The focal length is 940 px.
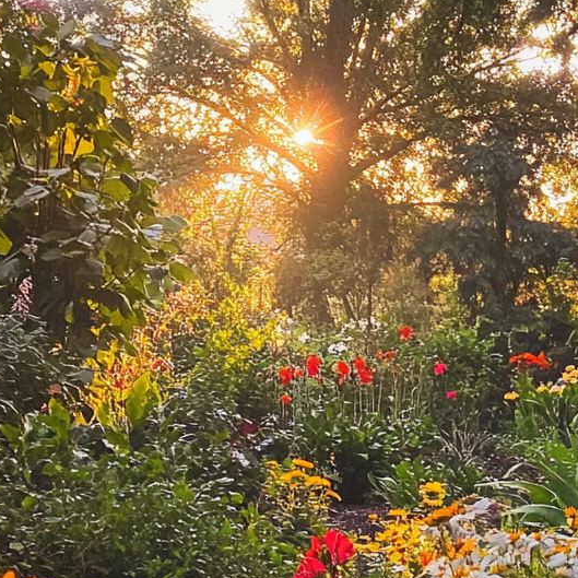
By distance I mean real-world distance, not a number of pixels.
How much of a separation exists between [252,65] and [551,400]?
12.7 metres

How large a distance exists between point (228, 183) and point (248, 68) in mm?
2455

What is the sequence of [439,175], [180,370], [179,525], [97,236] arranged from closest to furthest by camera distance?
1. [179,525]
2. [97,236]
3. [180,370]
4. [439,175]

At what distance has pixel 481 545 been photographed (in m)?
2.56

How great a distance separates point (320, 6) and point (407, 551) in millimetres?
16215

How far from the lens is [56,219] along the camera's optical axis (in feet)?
16.8

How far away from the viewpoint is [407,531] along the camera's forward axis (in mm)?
3093

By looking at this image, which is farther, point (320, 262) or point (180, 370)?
point (320, 262)

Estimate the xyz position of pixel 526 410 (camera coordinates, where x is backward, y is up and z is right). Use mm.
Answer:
(-7585, -993, 1943)

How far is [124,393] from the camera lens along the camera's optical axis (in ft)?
19.0

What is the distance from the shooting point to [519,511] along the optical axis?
4232 mm

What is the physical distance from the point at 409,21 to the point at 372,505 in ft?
30.7

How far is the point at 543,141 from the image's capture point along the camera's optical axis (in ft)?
51.7

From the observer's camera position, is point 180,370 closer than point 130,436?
No

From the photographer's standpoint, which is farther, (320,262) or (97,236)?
(320,262)

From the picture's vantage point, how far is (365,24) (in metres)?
17.3

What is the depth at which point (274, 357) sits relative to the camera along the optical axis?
7928mm

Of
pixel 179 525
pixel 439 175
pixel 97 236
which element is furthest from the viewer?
pixel 439 175

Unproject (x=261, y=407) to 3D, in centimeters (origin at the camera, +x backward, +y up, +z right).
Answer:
(-693, -87, -20)

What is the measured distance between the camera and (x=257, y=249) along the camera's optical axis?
1030 centimetres

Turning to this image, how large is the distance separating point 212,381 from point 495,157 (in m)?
8.55

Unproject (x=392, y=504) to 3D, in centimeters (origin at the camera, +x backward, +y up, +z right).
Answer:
(-569, -132, 64)

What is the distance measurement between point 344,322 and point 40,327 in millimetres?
6178
